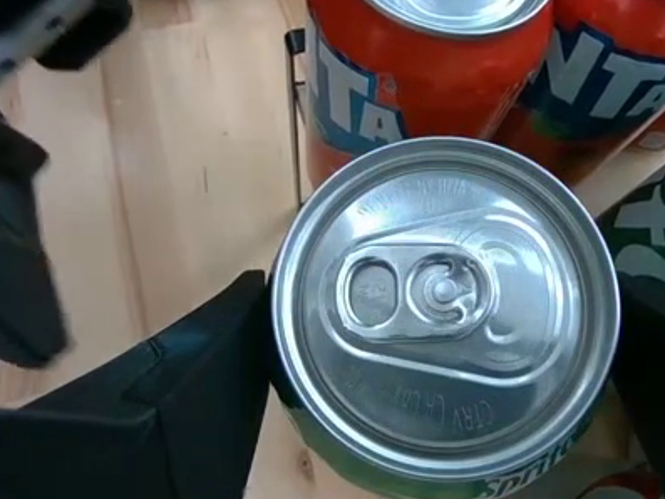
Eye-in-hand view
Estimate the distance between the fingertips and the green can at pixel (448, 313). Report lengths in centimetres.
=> 2.1 centimetres
